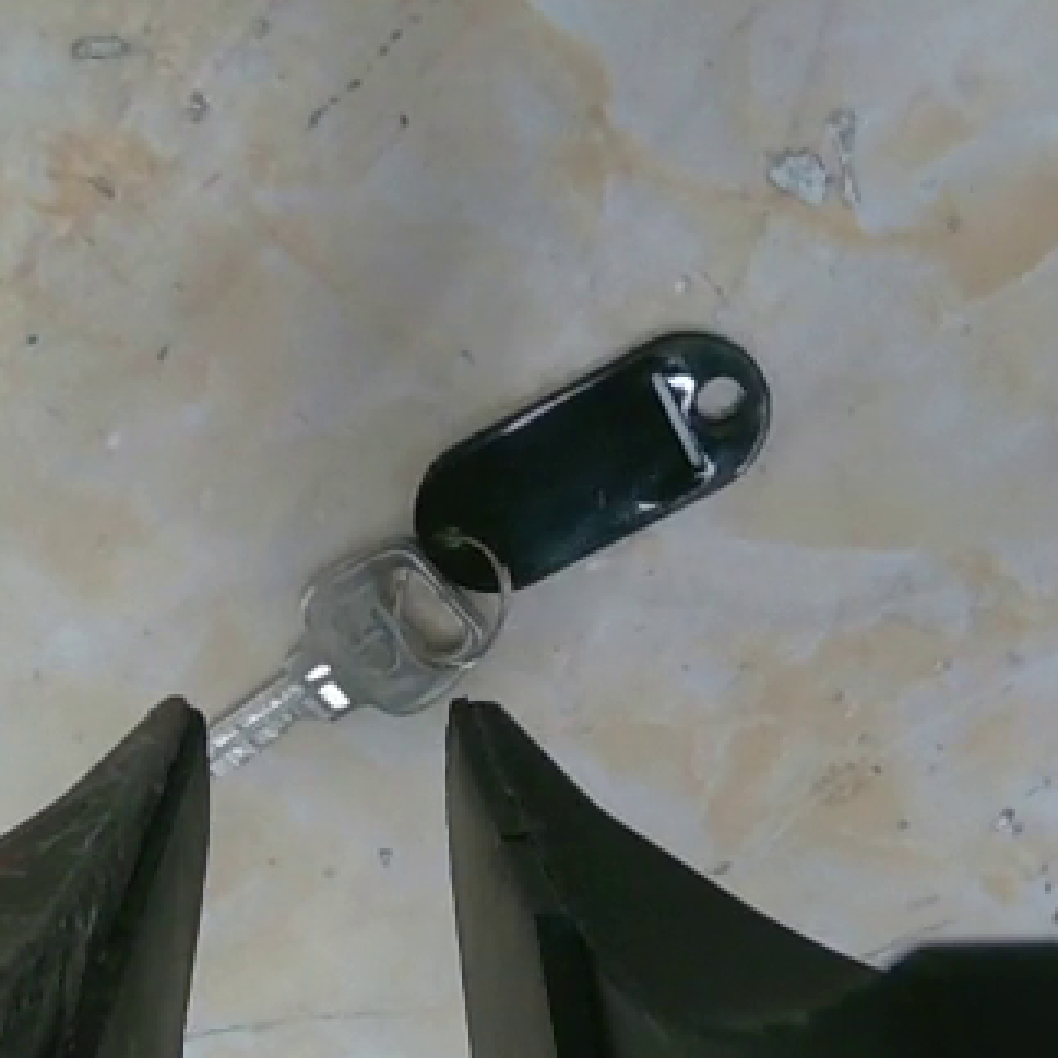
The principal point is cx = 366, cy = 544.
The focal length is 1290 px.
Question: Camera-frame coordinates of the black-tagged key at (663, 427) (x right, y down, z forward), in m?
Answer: [0.038, -0.015, 0.166]

